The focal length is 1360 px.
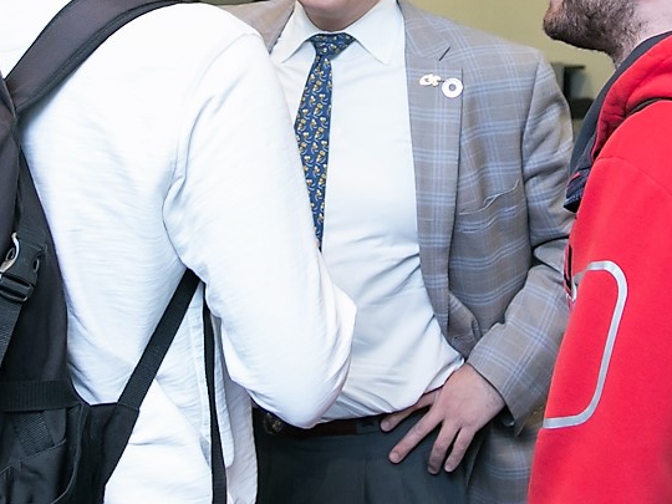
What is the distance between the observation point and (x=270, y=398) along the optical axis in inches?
43.6

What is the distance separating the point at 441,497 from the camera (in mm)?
1751

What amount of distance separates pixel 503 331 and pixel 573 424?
729 millimetres

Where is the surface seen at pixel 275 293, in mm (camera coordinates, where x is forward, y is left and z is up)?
(1065, 47, -32)

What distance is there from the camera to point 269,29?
187 centimetres

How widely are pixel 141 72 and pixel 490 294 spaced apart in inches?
32.4

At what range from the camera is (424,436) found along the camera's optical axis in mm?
1723

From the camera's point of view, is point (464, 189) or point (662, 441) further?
point (464, 189)

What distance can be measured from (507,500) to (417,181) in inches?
17.2

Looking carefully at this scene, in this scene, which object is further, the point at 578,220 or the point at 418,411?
the point at 418,411

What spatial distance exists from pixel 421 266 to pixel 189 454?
0.68m

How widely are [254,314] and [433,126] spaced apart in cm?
71

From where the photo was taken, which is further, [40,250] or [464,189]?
[464,189]

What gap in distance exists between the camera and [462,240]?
1744mm

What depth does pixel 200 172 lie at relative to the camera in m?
1.05

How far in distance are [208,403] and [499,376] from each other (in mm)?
670

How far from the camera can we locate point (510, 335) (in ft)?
5.69

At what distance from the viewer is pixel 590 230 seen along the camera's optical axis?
3.37ft

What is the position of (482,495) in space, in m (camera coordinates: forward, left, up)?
(1.81, -0.19, -0.32)

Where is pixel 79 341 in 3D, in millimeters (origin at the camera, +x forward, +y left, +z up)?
(1082, 203, -71)

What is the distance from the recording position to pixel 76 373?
1.09 metres
